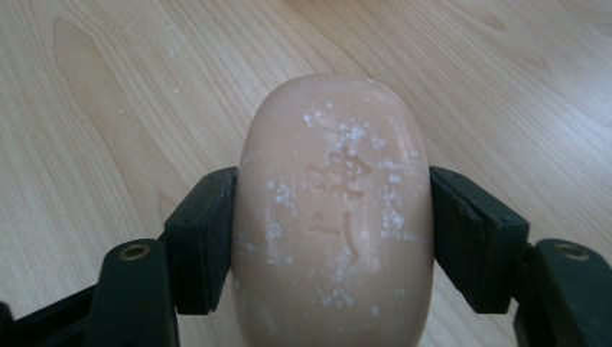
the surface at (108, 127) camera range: 15.8 cm
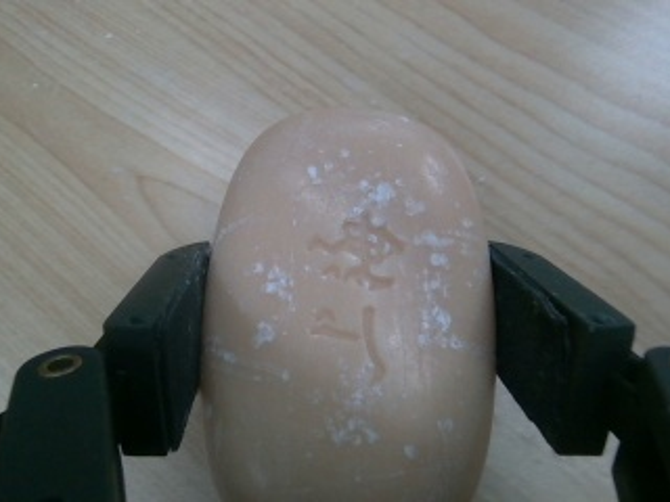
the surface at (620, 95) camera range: 15.1 cm
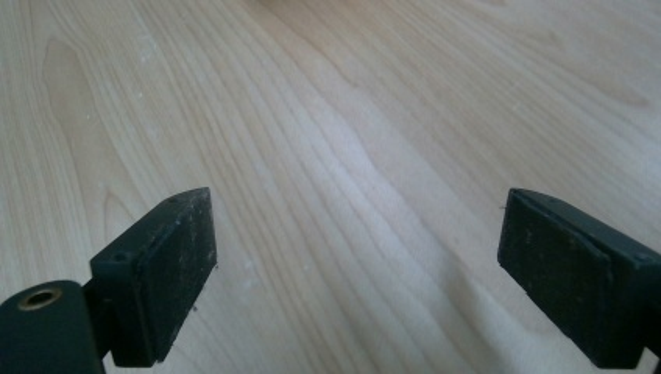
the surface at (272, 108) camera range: 16.9 cm
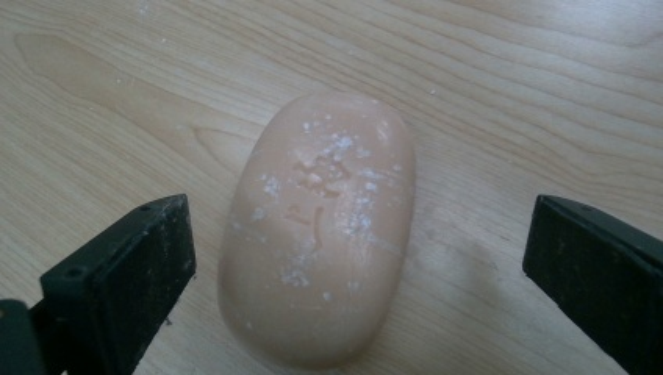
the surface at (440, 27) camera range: 15.2 cm
